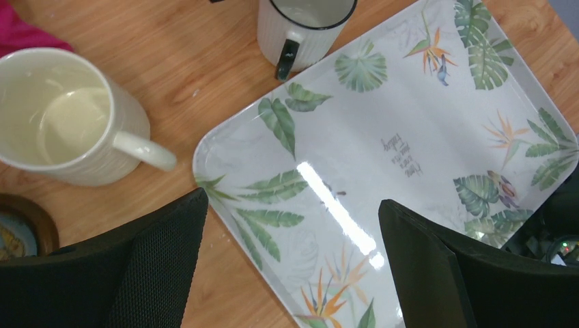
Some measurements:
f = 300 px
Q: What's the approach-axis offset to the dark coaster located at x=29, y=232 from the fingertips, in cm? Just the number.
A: 3.5
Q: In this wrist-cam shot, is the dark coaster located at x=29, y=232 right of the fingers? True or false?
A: False
